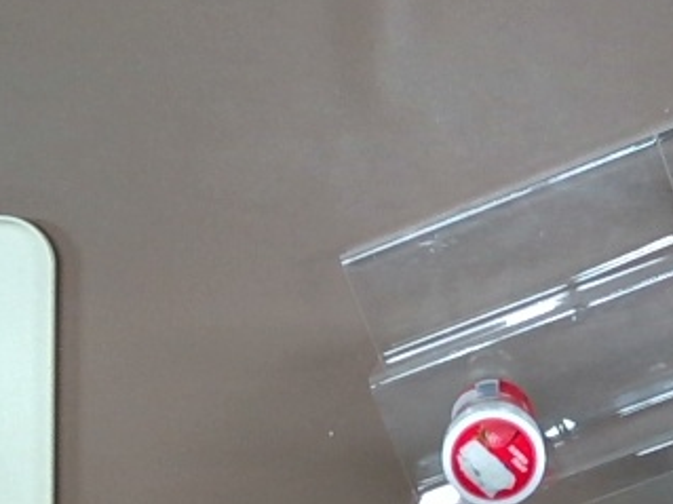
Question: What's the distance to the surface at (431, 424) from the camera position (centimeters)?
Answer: 56.8 centimeters, roughly.

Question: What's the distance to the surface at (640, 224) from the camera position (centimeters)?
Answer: 54.4 centimeters, roughly.

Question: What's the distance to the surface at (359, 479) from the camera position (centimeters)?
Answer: 59.7 centimeters, roughly.

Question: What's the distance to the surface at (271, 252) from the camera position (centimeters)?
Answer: 59.8 centimeters, roughly.

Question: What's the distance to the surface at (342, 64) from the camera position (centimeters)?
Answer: 58.0 centimeters, roughly.

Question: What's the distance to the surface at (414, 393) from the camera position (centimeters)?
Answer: 56.7 centimeters, roughly.

